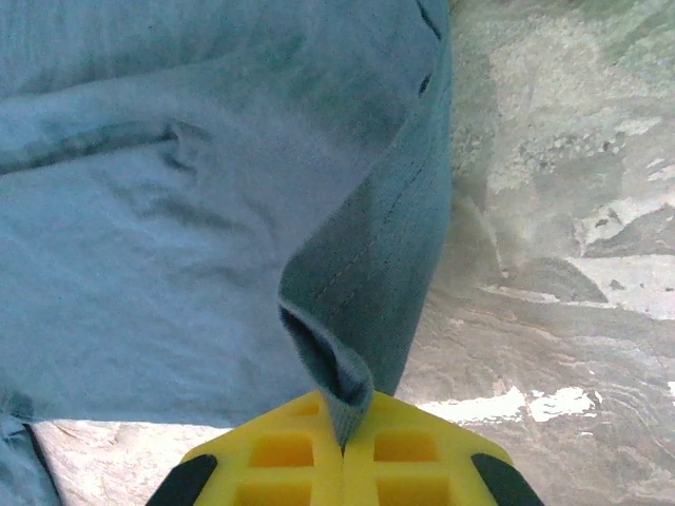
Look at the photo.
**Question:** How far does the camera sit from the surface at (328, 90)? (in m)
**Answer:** ~0.156 meters

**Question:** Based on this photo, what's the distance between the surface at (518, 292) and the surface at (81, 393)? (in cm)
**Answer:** ~28.6 centimeters

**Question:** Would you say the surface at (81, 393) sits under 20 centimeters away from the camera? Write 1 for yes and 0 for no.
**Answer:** 0

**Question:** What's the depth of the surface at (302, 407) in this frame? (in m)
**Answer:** ~0.081 meters

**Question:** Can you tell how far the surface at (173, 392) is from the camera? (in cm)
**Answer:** ~23.6 centimeters

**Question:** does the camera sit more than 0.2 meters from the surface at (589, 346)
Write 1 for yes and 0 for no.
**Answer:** 0

